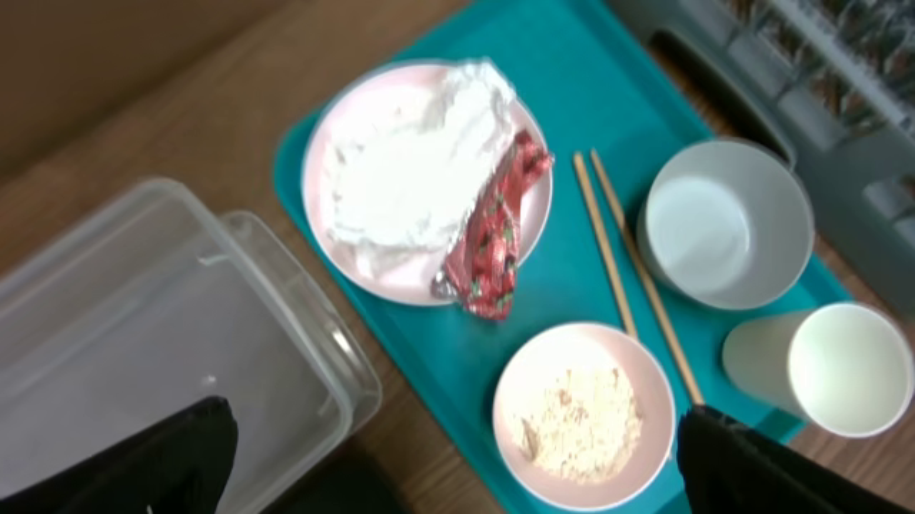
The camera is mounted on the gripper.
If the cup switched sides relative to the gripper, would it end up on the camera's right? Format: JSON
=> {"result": "no"}
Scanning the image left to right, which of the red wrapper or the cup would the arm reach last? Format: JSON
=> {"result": "the cup"}
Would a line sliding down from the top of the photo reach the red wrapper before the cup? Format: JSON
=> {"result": "yes"}
